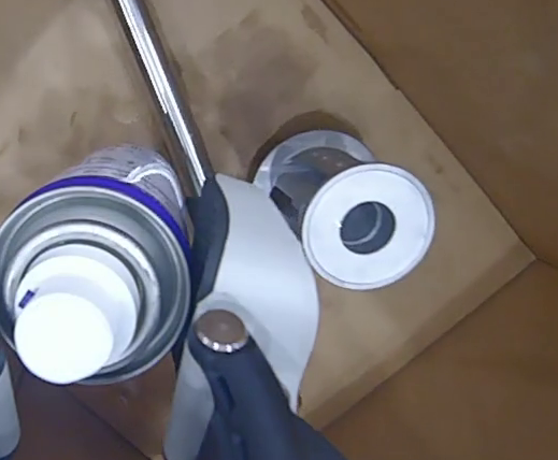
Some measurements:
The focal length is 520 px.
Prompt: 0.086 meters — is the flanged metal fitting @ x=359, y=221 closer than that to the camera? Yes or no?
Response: no

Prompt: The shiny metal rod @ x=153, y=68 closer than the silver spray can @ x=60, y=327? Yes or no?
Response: no

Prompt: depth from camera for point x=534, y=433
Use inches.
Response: approximately 9.7 inches

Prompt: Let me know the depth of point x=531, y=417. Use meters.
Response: approximately 0.251 meters

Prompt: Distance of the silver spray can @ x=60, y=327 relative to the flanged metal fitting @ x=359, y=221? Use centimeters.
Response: approximately 14.0 centimeters

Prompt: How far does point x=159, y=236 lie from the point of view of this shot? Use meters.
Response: approximately 0.100 meters

